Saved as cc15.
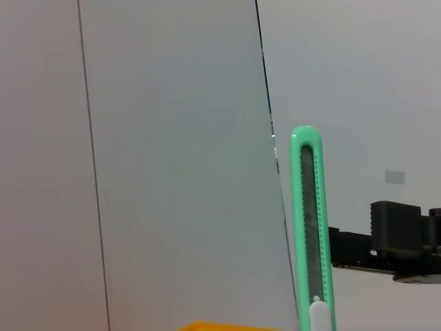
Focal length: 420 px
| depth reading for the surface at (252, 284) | 67.5 cm. |
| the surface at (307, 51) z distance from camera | 78.0 cm. |
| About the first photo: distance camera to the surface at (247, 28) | 81.1 cm. |
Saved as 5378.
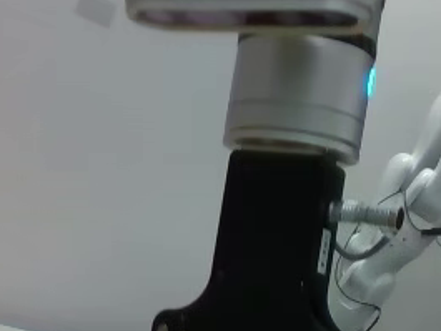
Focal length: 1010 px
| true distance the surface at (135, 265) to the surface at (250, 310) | 38.5 cm. |
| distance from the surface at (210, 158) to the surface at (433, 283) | 189.3 cm. |
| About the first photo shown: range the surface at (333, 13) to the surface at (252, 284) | 49.5 cm. |
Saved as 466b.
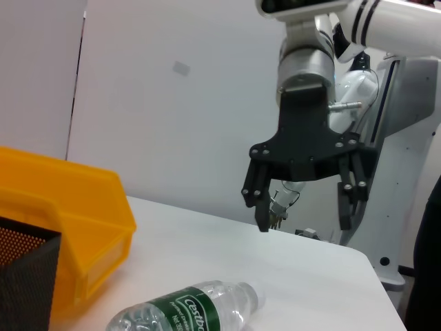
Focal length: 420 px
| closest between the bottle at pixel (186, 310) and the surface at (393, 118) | The bottle at pixel (186, 310). |
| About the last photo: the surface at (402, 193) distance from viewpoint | 195.7 cm. |
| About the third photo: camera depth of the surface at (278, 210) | 201.3 cm. |
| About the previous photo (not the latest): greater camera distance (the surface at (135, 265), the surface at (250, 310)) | The surface at (135, 265). |
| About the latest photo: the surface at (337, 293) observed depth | 57.6 cm. |
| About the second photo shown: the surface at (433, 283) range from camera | 260.1 cm. |
